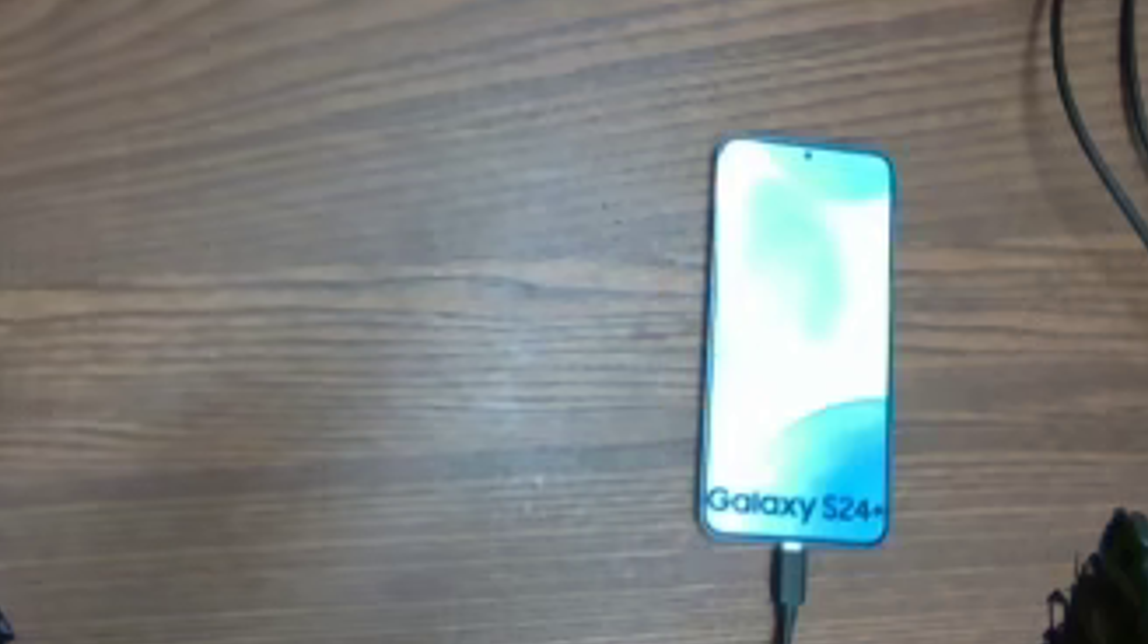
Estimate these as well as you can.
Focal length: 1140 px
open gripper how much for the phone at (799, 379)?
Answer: I'd put it at 2.9 inches.
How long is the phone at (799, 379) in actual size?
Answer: 6.2 inches, roughly.
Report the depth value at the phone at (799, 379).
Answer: Somewhere near 17.7 inches.
